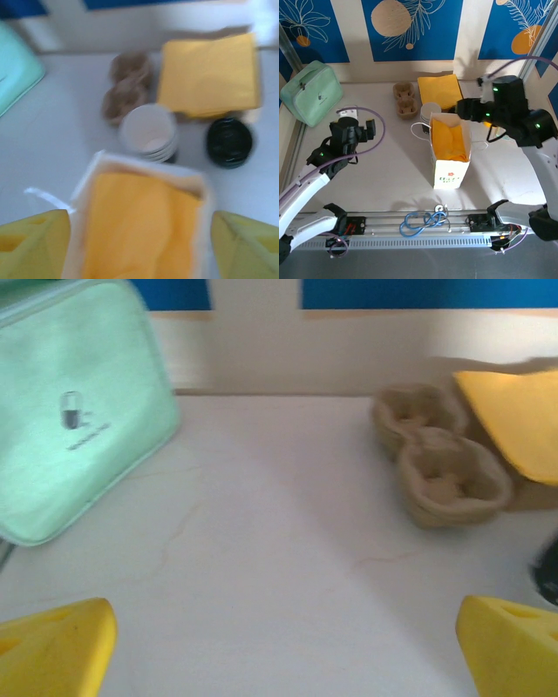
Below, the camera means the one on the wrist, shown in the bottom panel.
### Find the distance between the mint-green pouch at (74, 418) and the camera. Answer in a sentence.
The distance between the camera and the mint-green pouch at (74, 418) comes out to 360mm.

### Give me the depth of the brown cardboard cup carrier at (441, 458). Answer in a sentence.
Relative to the camera, the brown cardboard cup carrier at (441, 458) sits at a depth of 402mm.

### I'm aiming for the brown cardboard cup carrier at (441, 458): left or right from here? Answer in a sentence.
Compared with the jaws, the brown cardboard cup carrier at (441, 458) is off to the right.

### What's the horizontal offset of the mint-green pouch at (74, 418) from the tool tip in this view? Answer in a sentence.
The lateral offset of the mint-green pouch at (74, 418) from the gripper fingertips is 221mm left.

